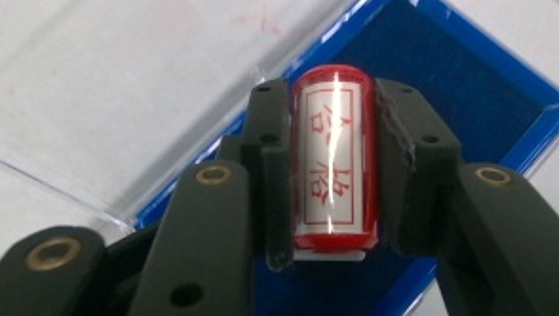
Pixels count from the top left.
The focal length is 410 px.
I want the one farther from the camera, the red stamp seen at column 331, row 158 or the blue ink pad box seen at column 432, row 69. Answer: The blue ink pad box
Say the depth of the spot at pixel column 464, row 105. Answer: ~5.4 in
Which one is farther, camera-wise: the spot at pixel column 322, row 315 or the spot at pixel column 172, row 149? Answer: The spot at pixel column 172, row 149
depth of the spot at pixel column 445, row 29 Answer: ~5.7 in
